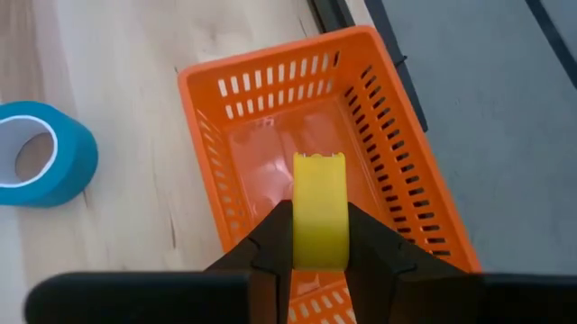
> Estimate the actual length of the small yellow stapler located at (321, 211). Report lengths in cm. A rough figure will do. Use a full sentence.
The physical length of the small yellow stapler located at (321, 211) comes to roughly 4 cm.
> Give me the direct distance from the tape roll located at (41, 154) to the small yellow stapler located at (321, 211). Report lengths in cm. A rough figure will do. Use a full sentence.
The direct distance between the tape roll located at (41, 154) and the small yellow stapler located at (321, 211) works out to 20 cm.
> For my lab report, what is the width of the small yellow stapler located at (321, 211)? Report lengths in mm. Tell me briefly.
The small yellow stapler located at (321, 211) measures 17 mm across.
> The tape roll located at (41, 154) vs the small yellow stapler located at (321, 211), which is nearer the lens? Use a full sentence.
Comparing the tape roll located at (41, 154) and the small yellow stapler located at (321, 211), the smaller distance from the camera belongs to the small yellow stapler.
